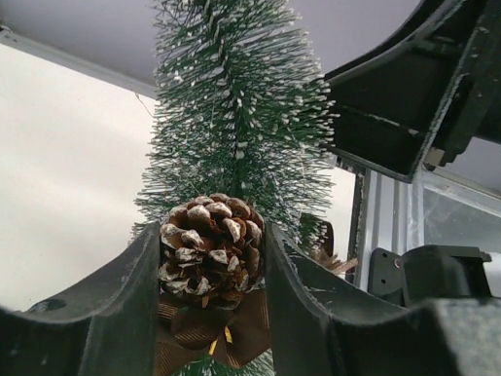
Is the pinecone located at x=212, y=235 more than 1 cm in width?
Yep
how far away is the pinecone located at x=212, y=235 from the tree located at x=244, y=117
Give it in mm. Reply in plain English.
The Euclidean distance from the tree located at x=244, y=117 to the pinecone located at x=212, y=235 measures 58 mm.
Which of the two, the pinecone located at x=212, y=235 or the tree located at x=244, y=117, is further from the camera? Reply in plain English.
In this photo, of the pinecone located at x=212, y=235 and the tree located at x=244, y=117, the more distant one is the tree.
